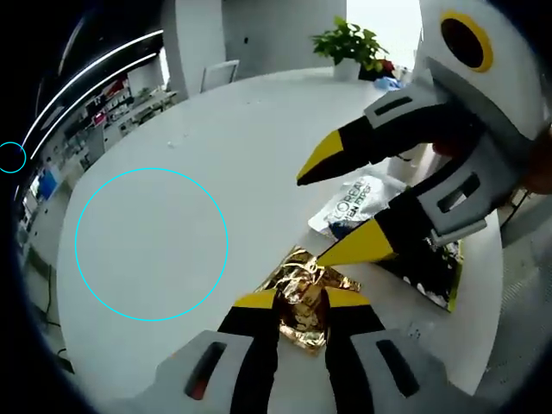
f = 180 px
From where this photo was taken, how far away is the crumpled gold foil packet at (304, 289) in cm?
12.5 cm
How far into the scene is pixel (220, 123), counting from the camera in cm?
34.5 cm
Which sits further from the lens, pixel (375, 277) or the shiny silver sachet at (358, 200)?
the shiny silver sachet at (358, 200)
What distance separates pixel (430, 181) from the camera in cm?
6.9 cm
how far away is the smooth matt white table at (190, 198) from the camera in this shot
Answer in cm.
19.4 cm
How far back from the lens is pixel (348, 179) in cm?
20.2 cm
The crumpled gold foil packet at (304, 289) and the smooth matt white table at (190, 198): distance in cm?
16.6 cm
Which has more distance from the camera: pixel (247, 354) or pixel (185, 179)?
pixel (185, 179)
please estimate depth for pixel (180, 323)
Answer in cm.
10.5 cm
